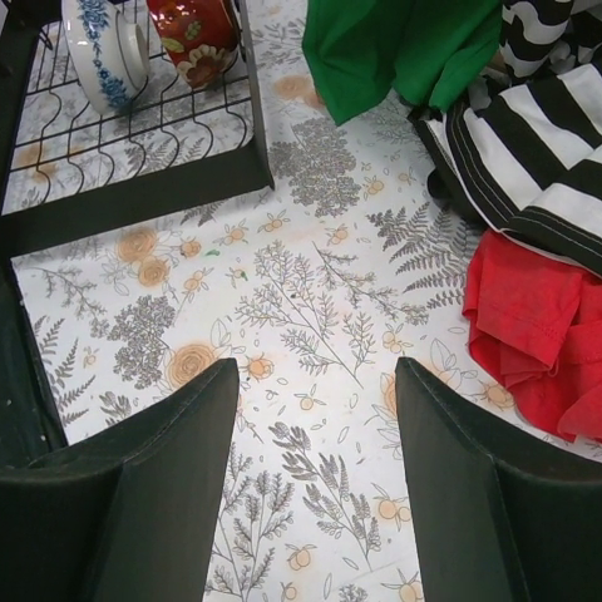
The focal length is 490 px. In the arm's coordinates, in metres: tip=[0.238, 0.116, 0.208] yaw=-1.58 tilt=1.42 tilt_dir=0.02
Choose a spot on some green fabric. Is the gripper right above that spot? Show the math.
Green fabric: at (424, 49)
Spot straight below the gripper: (369, 494)
Gap right in the picture ≈ 0.069 m
Gap up in the picture ≈ 0.338 m
Picture right, in the arm's axes = (cos(yaw), sin(yaw)) = (cos(-1.58), sin(-1.58)) = (-0.009, -1.000)
Picture up, in the arm's axes = (-sin(yaw), cos(yaw)) = (1.000, -0.009)
Move = gap right * picture right + gap up * picture up = 0.069 * (-0.009, -1.000) + 0.338 * (1.000, -0.009) = (0.337, -0.072) m
New position = tip + move = (0.238, 0.116) + (0.337, -0.072) = (0.575, 0.044) m
Distance to move = sqrt(0.337^2 + (-0.072)^2) = 0.345 m
Lined up (within 0.02 m)? 0.345 >= 0.02, so no
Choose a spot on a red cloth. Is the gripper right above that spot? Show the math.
Red cloth: at (600, 363)
Spot straight below the gripper: (369, 494)
Gap right in the picture ≈ 0.137 m
Gap up in the picture ≈ 0.056 m
Picture right, in the arm's axes = (cos(yaw), sin(yaw)) = (cos(-1.58), sin(-1.58)) = (-0.009, -1.000)
Picture up, in the arm's axes = (-sin(yaw), cos(yaw)) = (1.000, -0.009)
Move = gap right * picture right + gap up * picture up = 0.137 * (-0.009, -1.000) + 0.056 * (1.000, -0.009) = (0.055, -0.138) m
New position = tip + move = (0.238, 0.116) + (0.055, -0.138) = (0.293, -0.022) m
Distance to move = sqrt(0.055^2 + (-0.138)^2) = 0.149 m
Lined up (within 0.02 m)? 0.149 >= 0.02, so no
